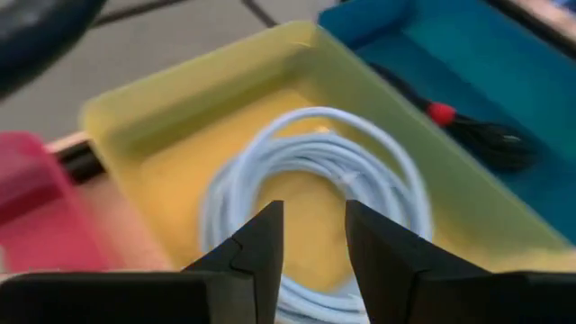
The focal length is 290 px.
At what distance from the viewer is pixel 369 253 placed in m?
0.082

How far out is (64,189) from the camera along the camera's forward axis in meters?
0.204

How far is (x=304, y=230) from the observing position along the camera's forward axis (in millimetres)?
221

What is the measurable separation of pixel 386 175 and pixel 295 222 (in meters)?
0.076

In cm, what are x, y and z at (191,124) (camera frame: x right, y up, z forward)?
(-8.1, 3.3, 24.0)

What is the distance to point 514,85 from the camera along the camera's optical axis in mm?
311

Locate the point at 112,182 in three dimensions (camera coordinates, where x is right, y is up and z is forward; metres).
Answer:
(-0.133, -0.013, 0.217)

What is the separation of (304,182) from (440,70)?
0.234 meters

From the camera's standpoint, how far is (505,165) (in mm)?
274

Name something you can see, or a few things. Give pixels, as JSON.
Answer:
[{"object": "blue cable", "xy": [314, 180]}]

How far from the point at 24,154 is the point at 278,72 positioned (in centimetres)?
19.4

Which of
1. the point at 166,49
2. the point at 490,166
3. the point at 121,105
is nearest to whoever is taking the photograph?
the point at 121,105

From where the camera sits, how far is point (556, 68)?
28.0 centimetres

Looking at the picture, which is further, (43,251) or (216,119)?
(216,119)

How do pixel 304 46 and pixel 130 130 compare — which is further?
pixel 304 46

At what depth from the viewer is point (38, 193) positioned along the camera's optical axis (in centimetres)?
19.5

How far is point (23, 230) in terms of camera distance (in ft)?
0.631

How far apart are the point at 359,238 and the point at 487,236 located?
0.176 meters
